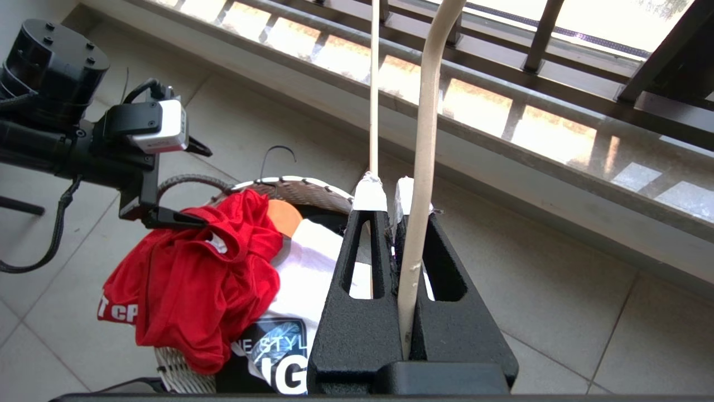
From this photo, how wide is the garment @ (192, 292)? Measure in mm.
216
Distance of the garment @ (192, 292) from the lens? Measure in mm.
396
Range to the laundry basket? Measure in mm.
534
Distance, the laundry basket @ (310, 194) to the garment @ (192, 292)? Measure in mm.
209
